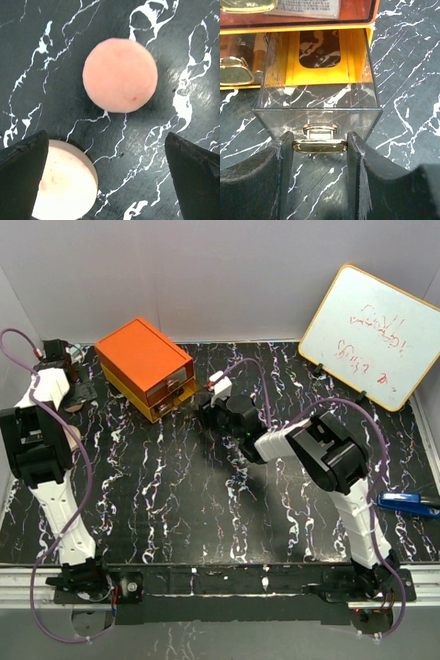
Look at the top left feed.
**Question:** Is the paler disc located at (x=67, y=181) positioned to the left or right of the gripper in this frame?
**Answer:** Left

